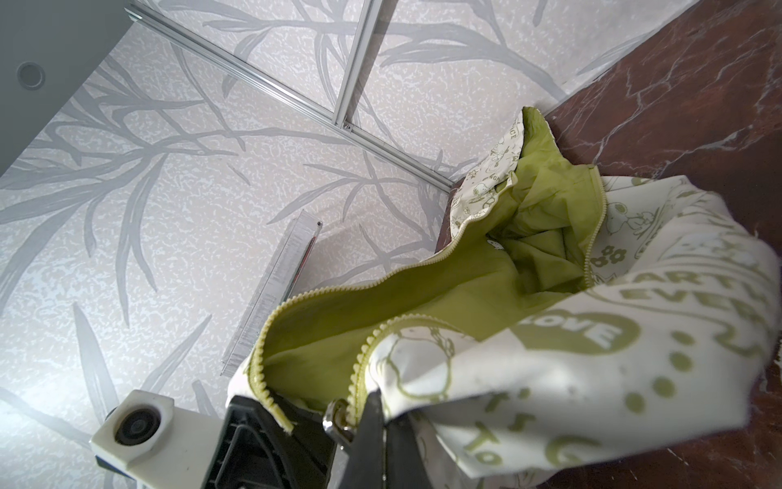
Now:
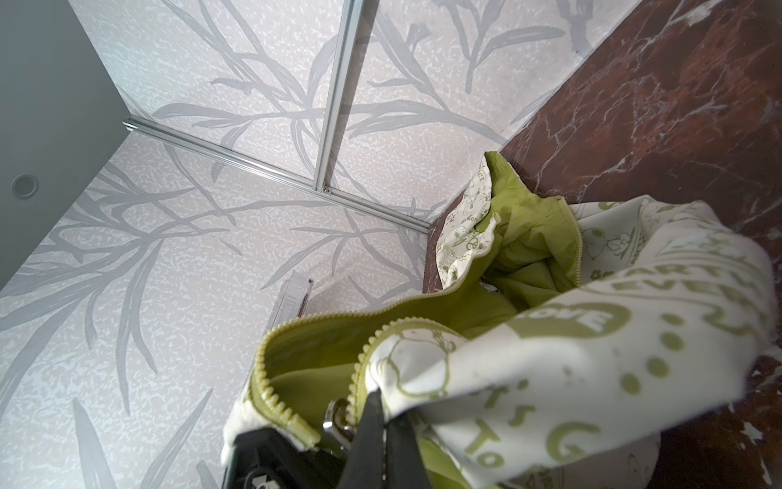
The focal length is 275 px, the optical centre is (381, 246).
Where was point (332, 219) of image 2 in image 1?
[349, 160]
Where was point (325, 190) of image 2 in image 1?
[345, 126]
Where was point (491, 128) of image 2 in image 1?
[552, 78]
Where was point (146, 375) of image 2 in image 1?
[146, 292]
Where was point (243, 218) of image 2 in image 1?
[254, 144]
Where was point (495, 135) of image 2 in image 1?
[554, 88]
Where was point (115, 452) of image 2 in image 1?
[114, 360]
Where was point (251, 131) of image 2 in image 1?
[270, 41]
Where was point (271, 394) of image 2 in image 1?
moved
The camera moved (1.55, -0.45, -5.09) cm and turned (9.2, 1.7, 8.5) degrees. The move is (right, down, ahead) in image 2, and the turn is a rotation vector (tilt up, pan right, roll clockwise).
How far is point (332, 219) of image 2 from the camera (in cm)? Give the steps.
Same point in image 1: (349, 160)
Lens distortion: small
Without the rotation = (349, 160) rotated by (-9.2, -1.7, -8.5) degrees = (333, 212)
Disparity in y = 212 - 219 = -7 px, too small to triangulate
Depth: about 89.2 cm
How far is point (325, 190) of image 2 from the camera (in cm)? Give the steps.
Same point in image 1: (345, 126)
Lens distortion: small, but non-square pixels can throw off triangulation
Depth: about 89.6 cm
